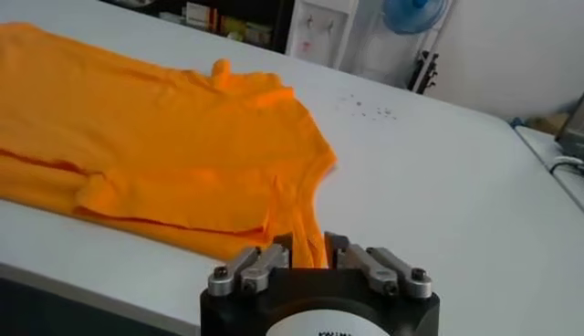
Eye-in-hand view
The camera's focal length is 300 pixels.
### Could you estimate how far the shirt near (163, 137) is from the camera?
0.354 meters

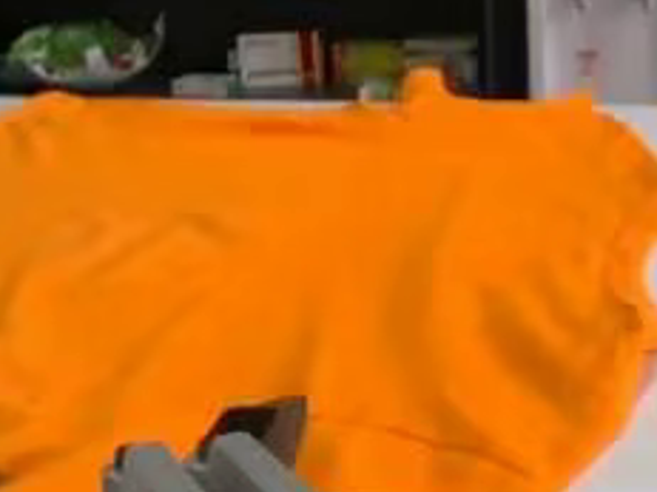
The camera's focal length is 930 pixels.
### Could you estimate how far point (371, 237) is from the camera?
0.513 meters

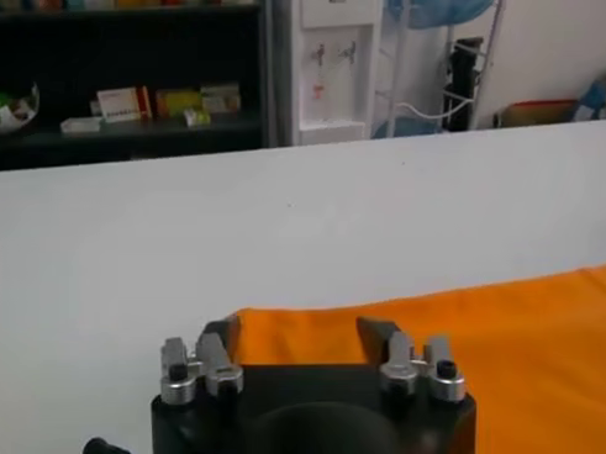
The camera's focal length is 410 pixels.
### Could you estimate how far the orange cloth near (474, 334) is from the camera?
0.237 meters

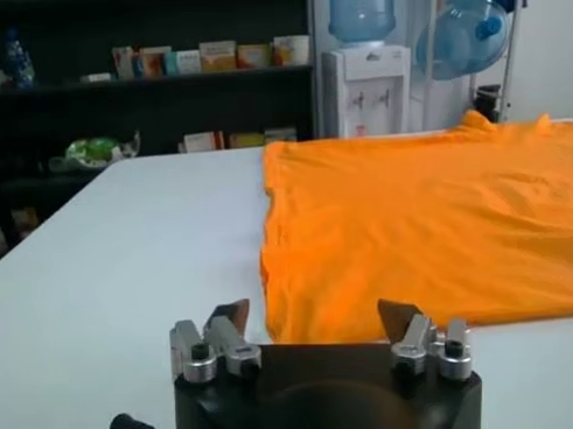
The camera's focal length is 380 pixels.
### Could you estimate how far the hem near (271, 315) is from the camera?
0.251 meters

